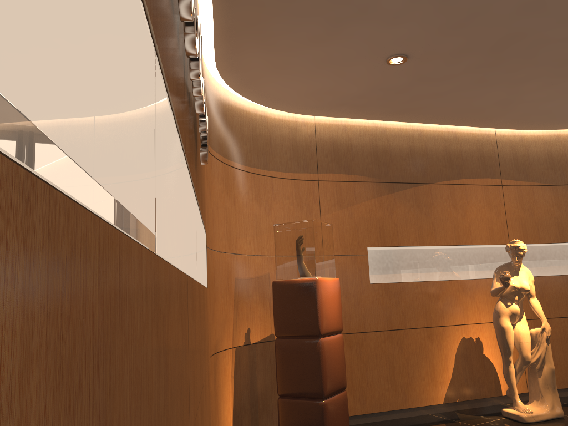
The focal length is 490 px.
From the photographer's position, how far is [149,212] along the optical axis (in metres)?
0.83

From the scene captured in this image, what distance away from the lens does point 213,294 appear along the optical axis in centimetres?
399

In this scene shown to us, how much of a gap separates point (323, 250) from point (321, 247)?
0.04 meters

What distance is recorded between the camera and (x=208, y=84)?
430 cm

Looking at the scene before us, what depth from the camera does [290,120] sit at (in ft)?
17.8

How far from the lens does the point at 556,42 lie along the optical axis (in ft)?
13.3

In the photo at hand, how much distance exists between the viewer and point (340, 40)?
12.6 feet

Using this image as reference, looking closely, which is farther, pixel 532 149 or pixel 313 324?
pixel 532 149

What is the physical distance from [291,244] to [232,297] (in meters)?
0.72

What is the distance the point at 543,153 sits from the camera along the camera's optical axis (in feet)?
21.0

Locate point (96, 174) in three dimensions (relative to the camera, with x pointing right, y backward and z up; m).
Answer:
(-0.18, -0.48, 0.04)

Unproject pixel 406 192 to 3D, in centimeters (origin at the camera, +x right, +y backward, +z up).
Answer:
(144, -576, 24)

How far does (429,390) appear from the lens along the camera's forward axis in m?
5.40

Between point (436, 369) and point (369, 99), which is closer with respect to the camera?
point (369, 99)

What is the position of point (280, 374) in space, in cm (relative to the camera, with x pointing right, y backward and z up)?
(-3, -416, -136)

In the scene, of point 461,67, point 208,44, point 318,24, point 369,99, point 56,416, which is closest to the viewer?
point 56,416

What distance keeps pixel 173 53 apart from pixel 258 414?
3.96 meters

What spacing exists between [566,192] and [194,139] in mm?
5724

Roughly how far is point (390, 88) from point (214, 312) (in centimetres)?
271

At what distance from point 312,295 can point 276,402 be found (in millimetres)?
1343

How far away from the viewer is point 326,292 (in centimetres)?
419

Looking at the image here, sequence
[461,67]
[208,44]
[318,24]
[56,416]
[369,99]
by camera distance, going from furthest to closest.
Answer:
[369,99] → [461,67] → [208,44] → [318,24] → [56,416]

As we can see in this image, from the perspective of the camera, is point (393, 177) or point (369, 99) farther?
point (393, 177)
